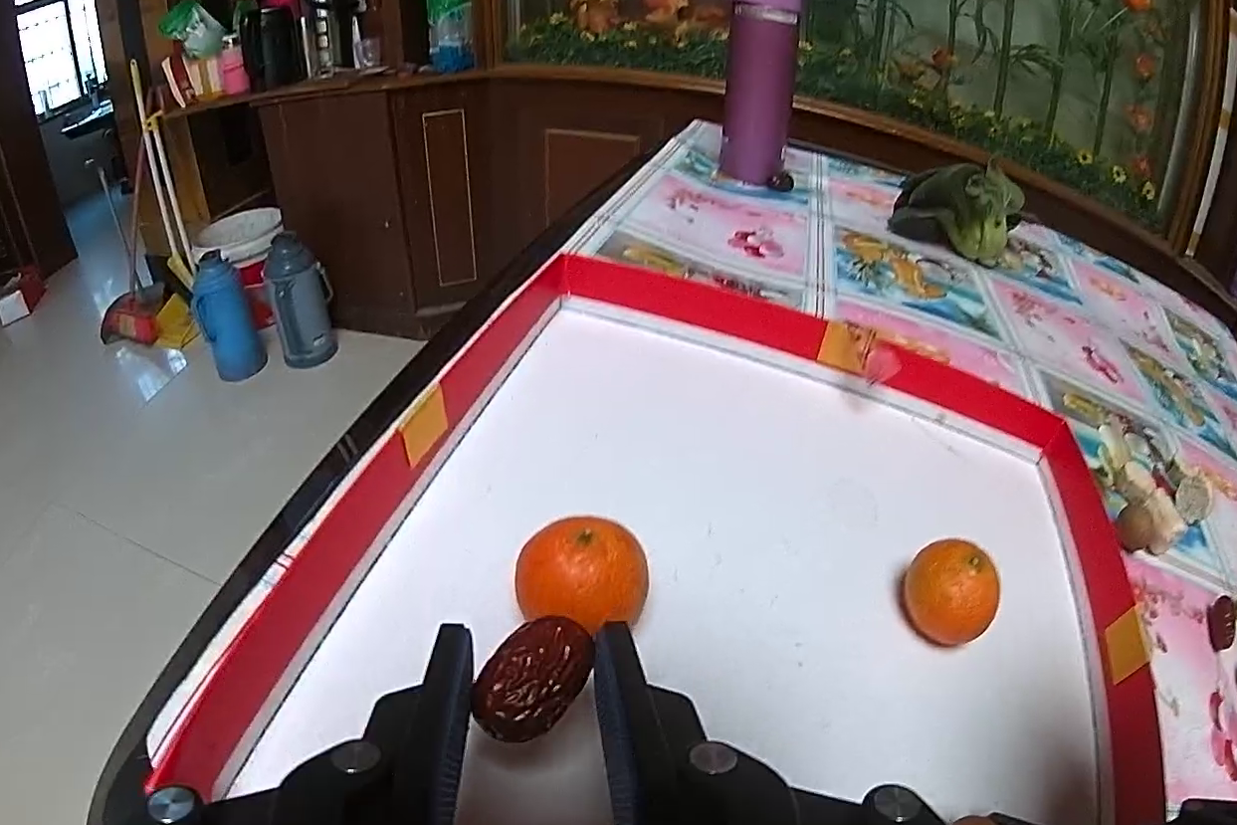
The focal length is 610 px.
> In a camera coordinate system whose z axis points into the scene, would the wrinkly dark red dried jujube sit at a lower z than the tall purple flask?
yes
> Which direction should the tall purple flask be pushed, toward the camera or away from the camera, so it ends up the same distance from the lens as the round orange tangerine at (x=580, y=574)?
toward the camera
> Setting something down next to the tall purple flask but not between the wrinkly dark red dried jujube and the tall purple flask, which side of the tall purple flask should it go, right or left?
right
